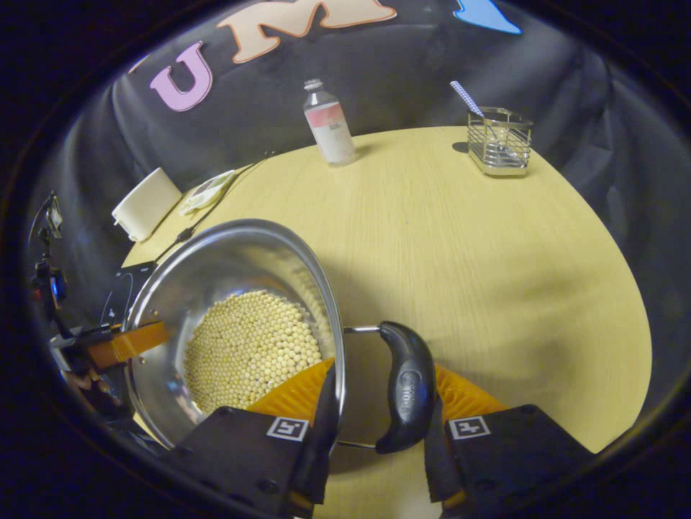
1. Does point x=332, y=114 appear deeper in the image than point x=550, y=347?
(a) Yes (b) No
a
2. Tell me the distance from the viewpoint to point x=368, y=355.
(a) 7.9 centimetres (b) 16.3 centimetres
b
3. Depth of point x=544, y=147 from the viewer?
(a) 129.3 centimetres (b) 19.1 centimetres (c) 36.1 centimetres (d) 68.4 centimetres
c
